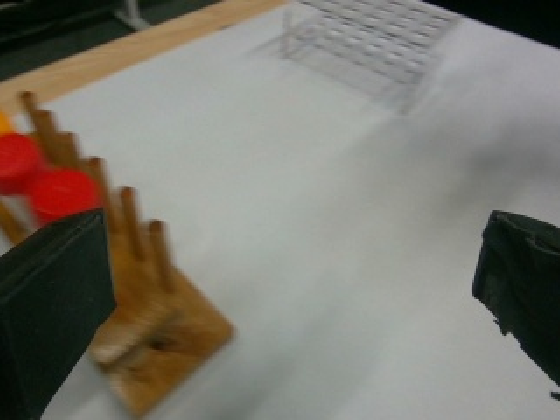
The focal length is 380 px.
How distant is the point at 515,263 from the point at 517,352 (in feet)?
0.670

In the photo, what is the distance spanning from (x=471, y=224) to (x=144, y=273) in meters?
0.244

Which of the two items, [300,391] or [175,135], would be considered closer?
[300,391]

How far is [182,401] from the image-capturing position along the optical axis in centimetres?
20.0

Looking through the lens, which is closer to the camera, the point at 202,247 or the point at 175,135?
the point at 202,247

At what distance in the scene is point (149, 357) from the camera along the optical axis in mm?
196

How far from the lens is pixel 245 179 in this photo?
31.0 centimetres

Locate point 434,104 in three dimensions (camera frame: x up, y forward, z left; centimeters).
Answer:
(11.1, 40.6, -16.1)

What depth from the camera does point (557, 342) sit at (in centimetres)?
6.9

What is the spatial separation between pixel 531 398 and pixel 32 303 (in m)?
0.259

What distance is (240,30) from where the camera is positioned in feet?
1.555

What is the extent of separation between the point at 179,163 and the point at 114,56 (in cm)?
23.0

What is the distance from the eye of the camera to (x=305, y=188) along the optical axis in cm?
31.0

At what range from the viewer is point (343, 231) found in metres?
0.286

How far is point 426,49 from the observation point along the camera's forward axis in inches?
13.31

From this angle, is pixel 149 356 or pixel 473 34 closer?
pixel 149 356

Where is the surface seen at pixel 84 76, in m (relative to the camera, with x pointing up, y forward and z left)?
(0.152, 0.416, 0.221)
